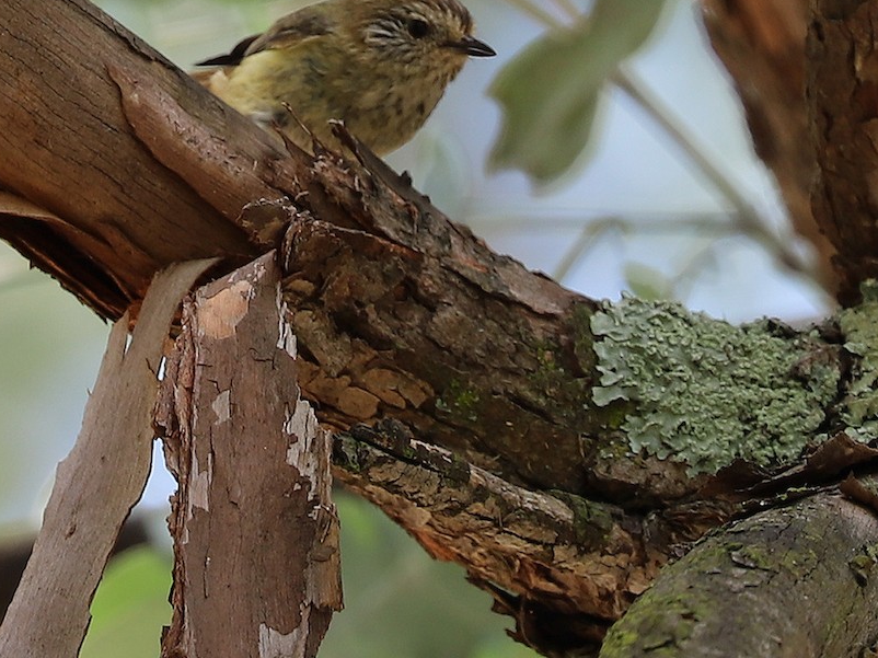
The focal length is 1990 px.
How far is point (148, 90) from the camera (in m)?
0.414
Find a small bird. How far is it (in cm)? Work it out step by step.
Pixel: (349, 65)
Endpoints: (214, 93), (489, 46)
Apparent size = √((489 − 214)² + (93 − 46)²) = 279 px
Real size ≈ 8.4 cm
Depth = focal length × real size ÷ apparent size = 1990 × 8.4 ÷ 279 = 59.9 cm
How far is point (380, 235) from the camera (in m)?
0.431
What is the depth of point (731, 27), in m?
0.648
